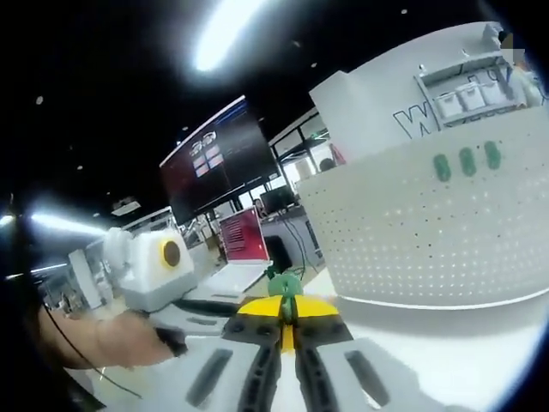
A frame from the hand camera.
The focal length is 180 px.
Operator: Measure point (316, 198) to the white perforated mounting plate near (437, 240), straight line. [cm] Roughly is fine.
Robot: about 29 cm
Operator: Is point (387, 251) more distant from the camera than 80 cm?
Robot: no
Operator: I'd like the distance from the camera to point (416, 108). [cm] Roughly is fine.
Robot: about 173 cm
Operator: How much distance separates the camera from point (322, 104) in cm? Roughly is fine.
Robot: about 264 cm
